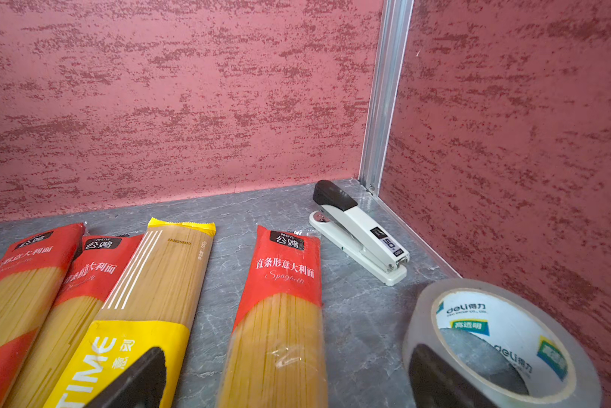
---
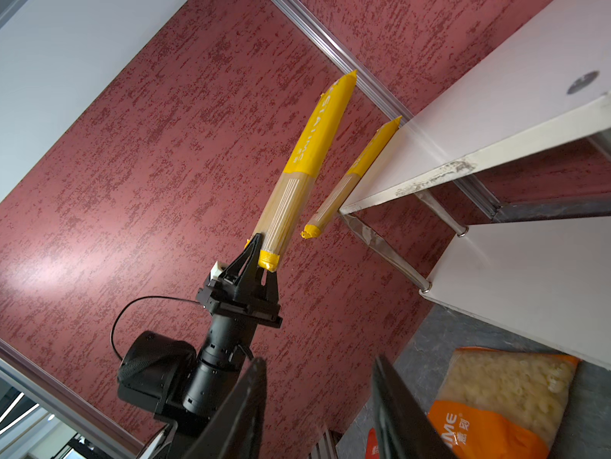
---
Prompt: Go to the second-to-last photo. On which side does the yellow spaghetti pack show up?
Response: left

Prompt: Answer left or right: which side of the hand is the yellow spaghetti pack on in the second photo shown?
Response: right

